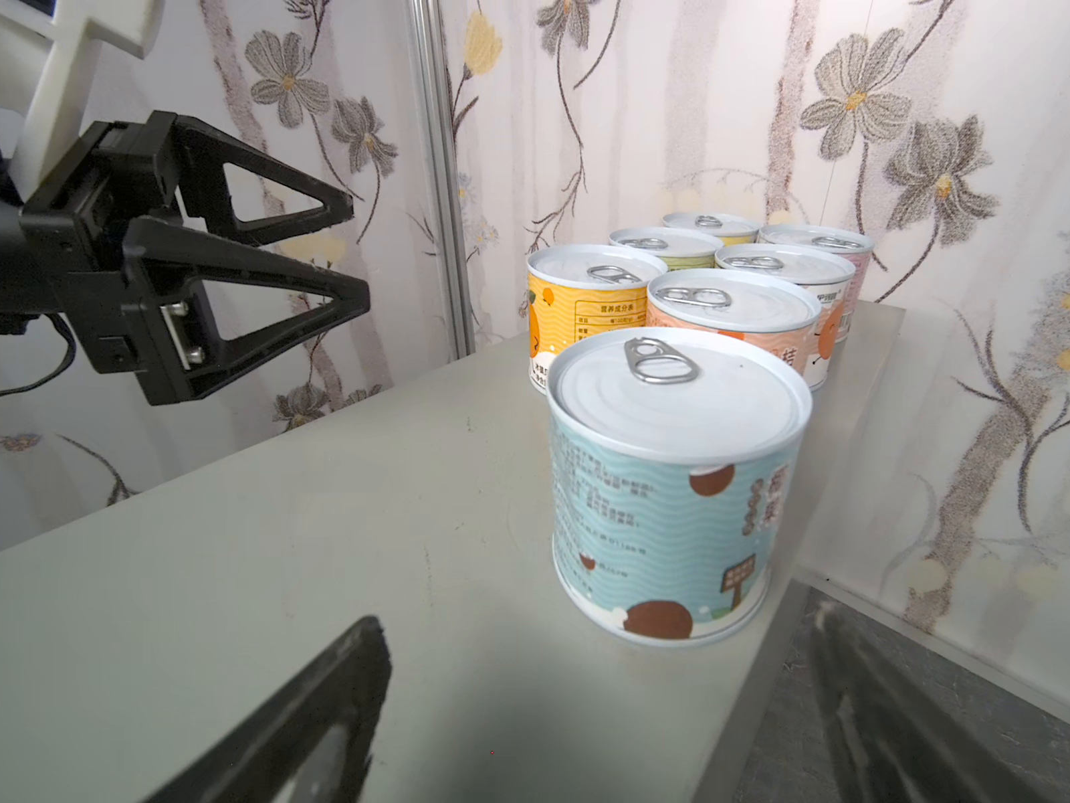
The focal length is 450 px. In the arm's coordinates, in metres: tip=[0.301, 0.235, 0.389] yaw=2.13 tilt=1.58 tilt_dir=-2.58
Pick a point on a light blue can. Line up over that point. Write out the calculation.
Light blue can: at (675, 487)
Going straight down, the gripper lands at: (590, 740)
Gap right in the picture ≈ 0.018 m
Gap up in the picture ≈ 0.022 m
Picture right, in the arm's axes = (cos(yaw), sin(yaw)) = (cos(2.13), sin(2.13)) = (-0.531, 0.848)
Picture up, in the arm's axes = (-sin(yaw), cos(yaw)) = (-0.848, -0.531)
Move = gap right · picture right + gap up · picture up = 0.018 · (-0.531, 0.848) + 0.022 · (-0.848, -0.531) = (-0.028, 0.004) m
New position = tip + move = (0.301, 0.235) + (-0.028, 0.004) = (0.273, 0.239) m
Length of the move = √((-0.028)² + 0.004²) = 0.028 m
Lined up to begin with (within 0.02 m)? 0.028 ≥ 0.02, so no
